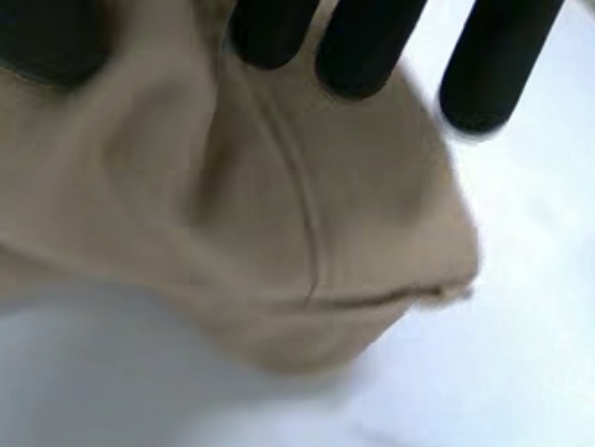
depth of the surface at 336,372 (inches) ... 8.9
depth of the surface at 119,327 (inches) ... 7.8
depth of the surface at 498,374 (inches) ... 10.5
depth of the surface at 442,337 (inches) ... 10.3
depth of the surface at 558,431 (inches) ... 10.5
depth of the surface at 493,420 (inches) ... 9.9
